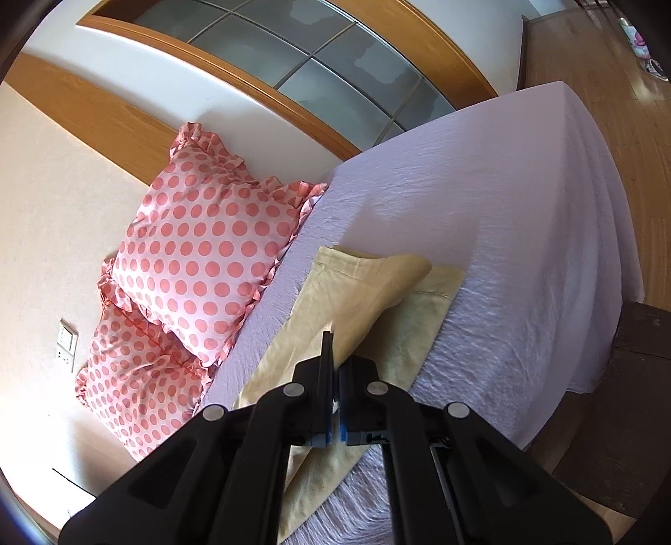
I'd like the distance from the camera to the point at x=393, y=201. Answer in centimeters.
Roughly 23.3 centimeters from the viewpoint.
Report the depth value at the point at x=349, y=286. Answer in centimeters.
It's roughly 20.9 centimeters from the lens.
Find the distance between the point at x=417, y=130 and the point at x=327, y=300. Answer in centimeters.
Roughly 23.6 centimeters in a straight line.
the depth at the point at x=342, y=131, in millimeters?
Approximately 1020 millimeters.
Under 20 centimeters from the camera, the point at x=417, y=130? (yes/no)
No.
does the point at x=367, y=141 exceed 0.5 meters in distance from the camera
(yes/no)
Yes.
